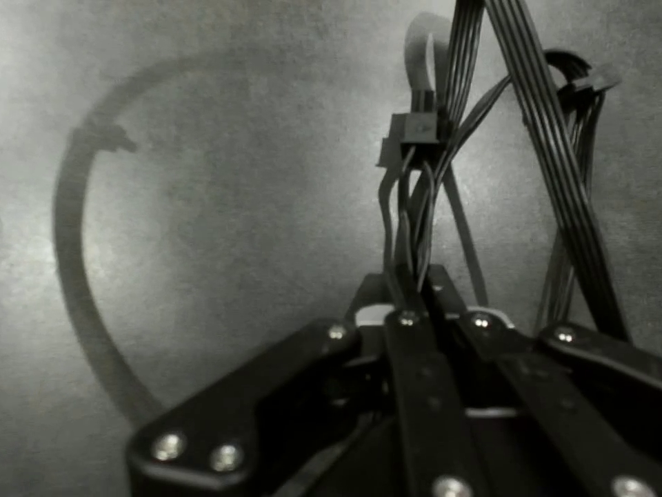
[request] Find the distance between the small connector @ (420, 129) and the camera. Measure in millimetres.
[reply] About 165 mm.
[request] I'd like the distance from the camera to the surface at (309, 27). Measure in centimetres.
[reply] About 18.9 cm.
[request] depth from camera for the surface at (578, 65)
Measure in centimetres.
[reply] About 18.9 cm.
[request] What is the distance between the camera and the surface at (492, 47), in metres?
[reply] About 0.194 m.
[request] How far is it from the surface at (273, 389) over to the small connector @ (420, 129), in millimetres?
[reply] About 102 mm.
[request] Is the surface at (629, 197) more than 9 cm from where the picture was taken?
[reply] Yes.
